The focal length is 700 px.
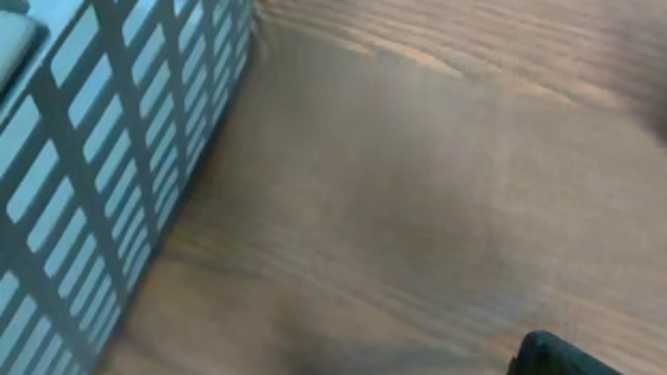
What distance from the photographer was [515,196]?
447mm

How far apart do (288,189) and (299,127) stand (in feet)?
0.155

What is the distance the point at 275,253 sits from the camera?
1.372 ft

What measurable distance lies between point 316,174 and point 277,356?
0.116 metres

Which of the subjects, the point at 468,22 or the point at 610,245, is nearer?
the point at 610,245

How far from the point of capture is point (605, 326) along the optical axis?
0.412 metres

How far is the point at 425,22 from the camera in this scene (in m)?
0.513

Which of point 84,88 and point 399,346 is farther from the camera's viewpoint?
point 399,346

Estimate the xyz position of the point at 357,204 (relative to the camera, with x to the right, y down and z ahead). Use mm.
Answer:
(12, 10, 437)

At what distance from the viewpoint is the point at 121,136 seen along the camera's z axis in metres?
0.255

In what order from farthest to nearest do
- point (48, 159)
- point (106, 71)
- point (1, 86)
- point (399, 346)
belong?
point (399, 346) > point (106, 71) > point (48, 159) > point (1, 86)

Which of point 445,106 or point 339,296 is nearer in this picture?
point 339,296

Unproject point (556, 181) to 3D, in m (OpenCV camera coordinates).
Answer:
(0.131, -0.005, 0.454)

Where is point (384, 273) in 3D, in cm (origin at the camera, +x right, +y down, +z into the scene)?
(2.7, 4.8, 41.7)

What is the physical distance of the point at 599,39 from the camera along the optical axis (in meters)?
0.511

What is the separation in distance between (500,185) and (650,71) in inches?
5.50

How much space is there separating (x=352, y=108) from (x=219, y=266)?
140 millimetres

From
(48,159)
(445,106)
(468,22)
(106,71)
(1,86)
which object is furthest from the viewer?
(468,22)

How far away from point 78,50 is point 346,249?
25.3cm

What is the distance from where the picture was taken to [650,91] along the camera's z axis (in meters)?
0.492

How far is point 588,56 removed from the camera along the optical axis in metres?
0.503

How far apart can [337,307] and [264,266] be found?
0.047 m

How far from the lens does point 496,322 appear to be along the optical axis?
408mm
